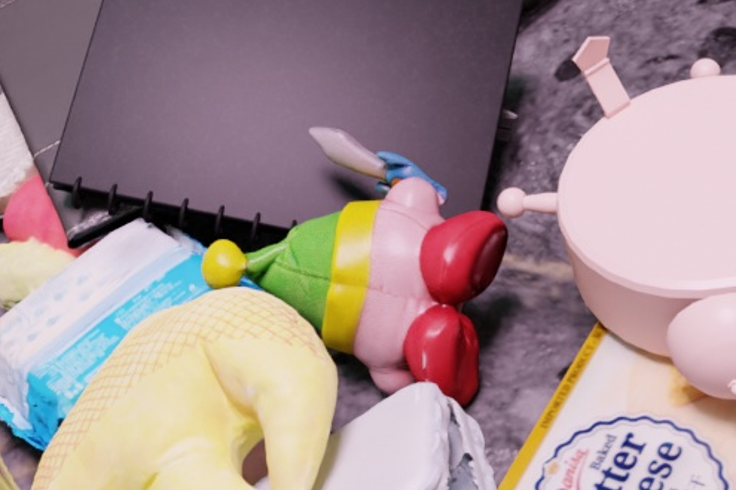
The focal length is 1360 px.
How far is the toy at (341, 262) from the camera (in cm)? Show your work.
Endpoints: (212, 242), (472, 400)
Physical span ≈ 15.0 cm
Span in the image = √((472 - 212)² + (400 - 242)²) = 304 px
Distance = focal length · physical span / span in the image = 1360 · 15.0 / 304 = 67.1 cm
